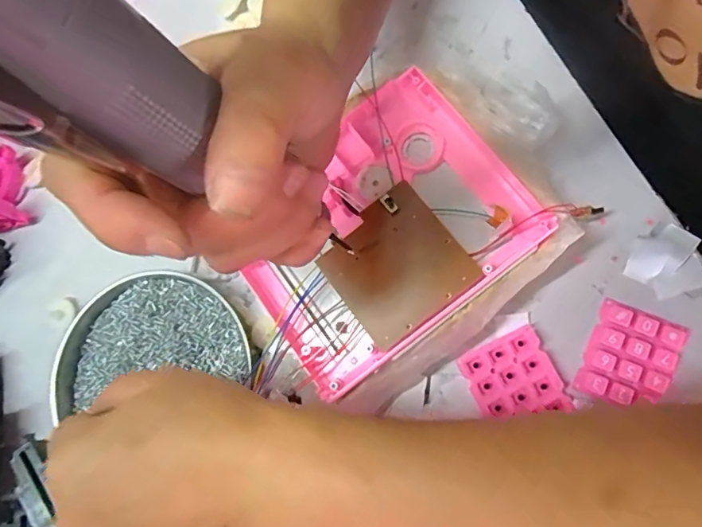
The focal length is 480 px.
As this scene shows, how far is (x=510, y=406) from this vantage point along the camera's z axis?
0.27 metres

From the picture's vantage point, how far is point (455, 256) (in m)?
0.27

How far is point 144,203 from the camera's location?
0.439ft

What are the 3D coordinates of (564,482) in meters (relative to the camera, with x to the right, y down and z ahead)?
(0.072, 0.074, 0.155)

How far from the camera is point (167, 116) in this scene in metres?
0.13

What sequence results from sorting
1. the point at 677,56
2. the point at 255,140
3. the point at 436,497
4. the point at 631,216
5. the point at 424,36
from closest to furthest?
the point at 255,140, the point at 436,497, the point at 677,56, the point at 631,216, the point at 424,36

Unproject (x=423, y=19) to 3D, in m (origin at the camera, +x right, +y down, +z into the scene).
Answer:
(0.054, -0.179, 0.345)

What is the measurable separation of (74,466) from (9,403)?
0.718 feet

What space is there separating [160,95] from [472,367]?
0.745ft

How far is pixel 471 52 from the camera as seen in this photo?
33.0 cm

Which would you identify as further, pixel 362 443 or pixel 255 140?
pixel 362 443

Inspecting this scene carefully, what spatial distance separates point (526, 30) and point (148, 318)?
12.82 inches

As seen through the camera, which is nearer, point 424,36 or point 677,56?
point 677,56

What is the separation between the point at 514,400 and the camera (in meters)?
0.28

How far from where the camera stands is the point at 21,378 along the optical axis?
36.8cm

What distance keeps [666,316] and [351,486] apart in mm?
215

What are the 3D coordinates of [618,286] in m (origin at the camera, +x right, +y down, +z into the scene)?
(0.165, 0.014, 0.279)

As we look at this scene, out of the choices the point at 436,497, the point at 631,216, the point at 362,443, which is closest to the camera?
the point at 436,497

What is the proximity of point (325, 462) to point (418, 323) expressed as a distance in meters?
0.10

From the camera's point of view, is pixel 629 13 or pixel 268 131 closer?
pixel 268 131

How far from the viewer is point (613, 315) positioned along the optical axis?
0.886 feet

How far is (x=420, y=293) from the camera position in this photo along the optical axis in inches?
10.65
